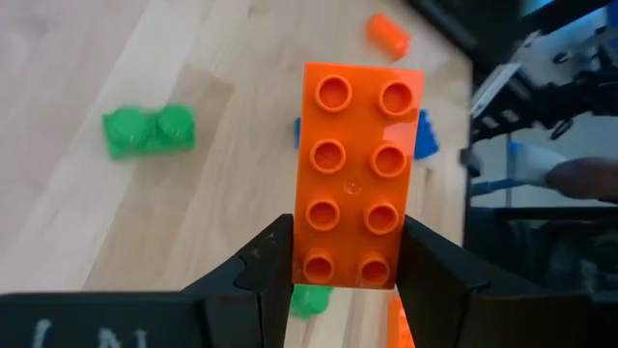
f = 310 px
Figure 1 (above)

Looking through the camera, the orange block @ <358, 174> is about 8.9 centimeters away.
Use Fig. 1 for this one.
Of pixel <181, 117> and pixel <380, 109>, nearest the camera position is pixel <380, 109>.
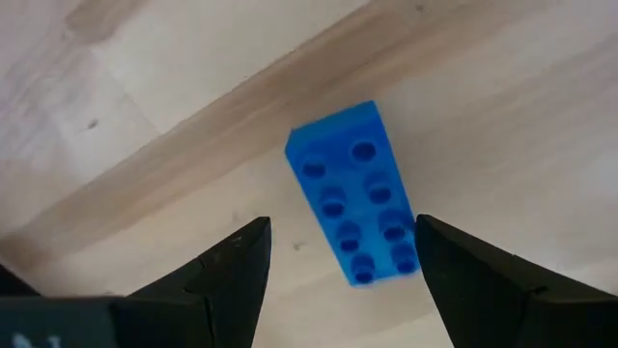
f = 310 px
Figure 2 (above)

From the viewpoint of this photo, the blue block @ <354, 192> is 10.7 centimeters away.
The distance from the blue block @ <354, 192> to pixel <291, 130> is 3.6 centimeters.
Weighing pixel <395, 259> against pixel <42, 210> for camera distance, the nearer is pixel <395, 259>.
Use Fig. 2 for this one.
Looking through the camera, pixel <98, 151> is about 13.4 centimeters away.
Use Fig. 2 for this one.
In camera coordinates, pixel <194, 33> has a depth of 10.7 centimeters.
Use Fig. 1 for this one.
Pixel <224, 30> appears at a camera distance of 31.1 centimeters.
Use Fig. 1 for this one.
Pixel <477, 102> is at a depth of 54.8 centimeters.
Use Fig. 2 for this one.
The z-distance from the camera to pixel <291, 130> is 12.2 centimeters.
